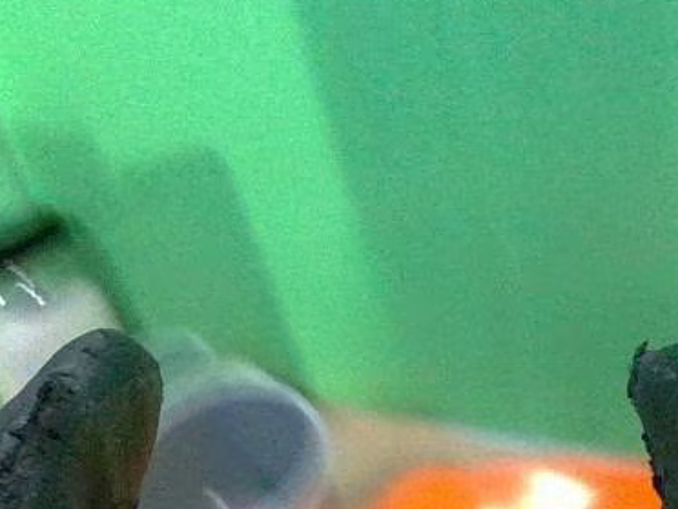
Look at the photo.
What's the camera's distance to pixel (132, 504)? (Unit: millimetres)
86
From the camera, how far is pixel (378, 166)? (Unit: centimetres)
35.1
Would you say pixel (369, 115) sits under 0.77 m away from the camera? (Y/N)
Y
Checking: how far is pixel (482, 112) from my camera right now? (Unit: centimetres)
30.5
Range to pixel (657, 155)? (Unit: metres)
0.266
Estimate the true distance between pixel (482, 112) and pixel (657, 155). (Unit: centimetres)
7.1
